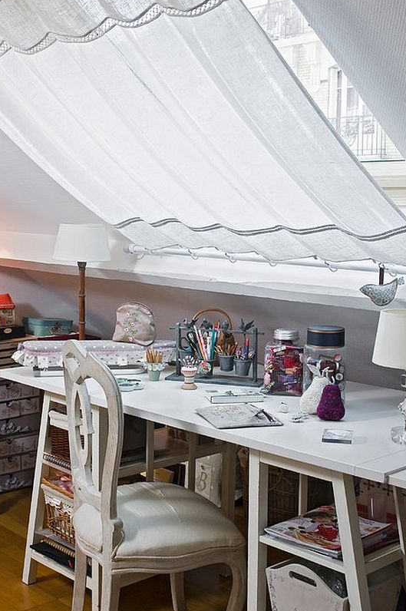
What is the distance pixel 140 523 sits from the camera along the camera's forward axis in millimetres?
2351

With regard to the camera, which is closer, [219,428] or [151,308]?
[219,428]

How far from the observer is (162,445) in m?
3.07

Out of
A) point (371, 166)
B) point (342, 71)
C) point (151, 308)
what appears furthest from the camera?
point (151, 308)

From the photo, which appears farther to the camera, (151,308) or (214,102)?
(151,308)

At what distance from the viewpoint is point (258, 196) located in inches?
103

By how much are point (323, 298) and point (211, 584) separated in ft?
3.53

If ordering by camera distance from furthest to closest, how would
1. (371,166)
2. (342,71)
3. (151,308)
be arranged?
1. (151,308)
2. (371,166)
3. (342,71)

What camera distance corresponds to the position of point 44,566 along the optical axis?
126 inches

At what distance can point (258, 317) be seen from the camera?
3439 mm

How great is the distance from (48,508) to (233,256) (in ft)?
3.51

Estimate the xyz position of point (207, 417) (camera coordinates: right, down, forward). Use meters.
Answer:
(0.01, 0.30, 2.40)

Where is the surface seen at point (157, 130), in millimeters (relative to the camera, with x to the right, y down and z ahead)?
(-136, -525, 2692)

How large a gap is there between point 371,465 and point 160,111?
1.21 meters

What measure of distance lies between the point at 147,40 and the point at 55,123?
2.00 feet

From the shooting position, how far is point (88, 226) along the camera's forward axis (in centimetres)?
324

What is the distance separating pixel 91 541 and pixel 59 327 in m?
1.81

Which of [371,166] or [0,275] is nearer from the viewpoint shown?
[371,166]

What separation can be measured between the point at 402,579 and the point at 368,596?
0.78 feet

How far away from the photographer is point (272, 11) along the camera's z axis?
2.40 m

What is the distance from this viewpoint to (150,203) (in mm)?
3057

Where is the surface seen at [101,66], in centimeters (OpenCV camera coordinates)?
(-30, -70, 262)

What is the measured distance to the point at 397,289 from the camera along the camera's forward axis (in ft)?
8.60
